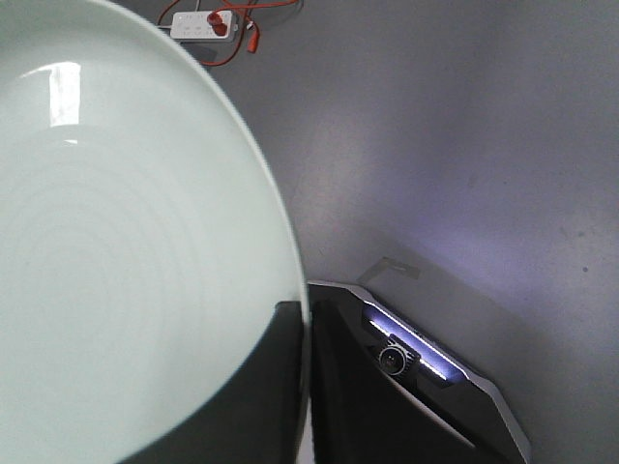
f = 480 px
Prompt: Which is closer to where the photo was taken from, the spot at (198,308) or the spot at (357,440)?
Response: The spot at (357,440)

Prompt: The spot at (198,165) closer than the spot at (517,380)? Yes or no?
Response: Yes

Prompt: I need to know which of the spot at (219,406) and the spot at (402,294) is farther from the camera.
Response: The spot at (402,294)

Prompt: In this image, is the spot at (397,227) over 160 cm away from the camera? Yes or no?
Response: No

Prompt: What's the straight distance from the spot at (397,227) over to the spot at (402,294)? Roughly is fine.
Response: 15 cm

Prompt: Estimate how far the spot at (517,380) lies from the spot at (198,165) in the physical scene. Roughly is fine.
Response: 98 cm

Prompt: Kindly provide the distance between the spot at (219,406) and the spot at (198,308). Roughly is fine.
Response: 8 cm

